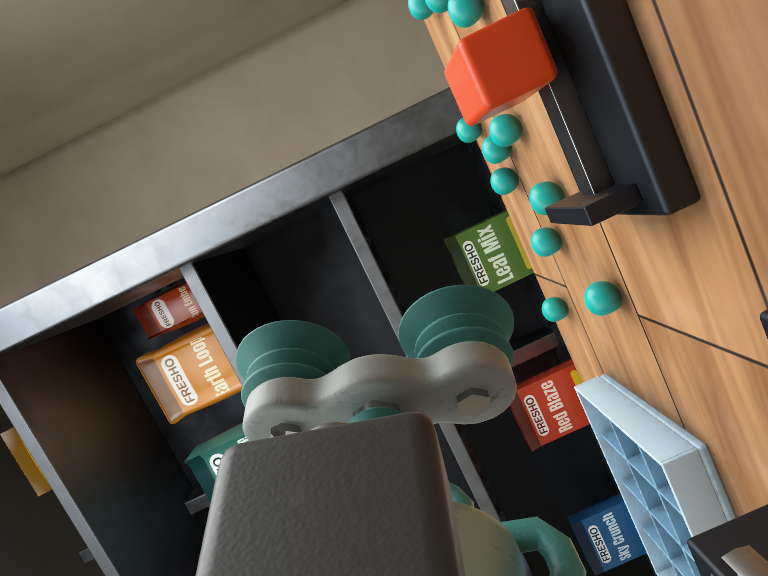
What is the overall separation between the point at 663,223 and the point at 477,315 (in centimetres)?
19.3

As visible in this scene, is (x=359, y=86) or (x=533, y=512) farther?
(x=359, y=86)

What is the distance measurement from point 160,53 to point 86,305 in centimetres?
114.3

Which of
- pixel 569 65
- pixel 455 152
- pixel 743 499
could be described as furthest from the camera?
pixel 455 152

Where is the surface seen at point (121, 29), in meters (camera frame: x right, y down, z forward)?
(-0.860, -0.847, 1.748)

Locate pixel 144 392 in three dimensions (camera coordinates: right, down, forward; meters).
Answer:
(-0.937, 0.409, 2.087)

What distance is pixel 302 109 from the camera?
2.444 m

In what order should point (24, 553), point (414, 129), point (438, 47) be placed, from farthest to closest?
point (24, 553), point (414, 129), point (438, 47)

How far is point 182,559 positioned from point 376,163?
1538mm

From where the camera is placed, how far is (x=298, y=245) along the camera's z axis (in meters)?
2.015

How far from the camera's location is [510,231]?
5.616 ft

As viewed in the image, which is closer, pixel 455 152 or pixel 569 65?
pixel 569 65

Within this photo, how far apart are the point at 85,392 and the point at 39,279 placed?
3.468 feet

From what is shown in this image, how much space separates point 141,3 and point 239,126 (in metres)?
0.810

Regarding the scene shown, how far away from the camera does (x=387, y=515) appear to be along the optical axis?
0.209 ft

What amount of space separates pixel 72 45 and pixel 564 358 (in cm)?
199.0

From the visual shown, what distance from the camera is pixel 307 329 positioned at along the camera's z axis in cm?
14.6

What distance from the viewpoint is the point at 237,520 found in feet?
0.222

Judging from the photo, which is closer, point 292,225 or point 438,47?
point 438,47

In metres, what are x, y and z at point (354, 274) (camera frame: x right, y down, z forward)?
(-0.113, -0.051, 2.034)

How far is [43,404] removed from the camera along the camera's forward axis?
158.6cm

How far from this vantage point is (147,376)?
1.906 meters

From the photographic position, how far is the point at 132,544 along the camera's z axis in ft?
5.497
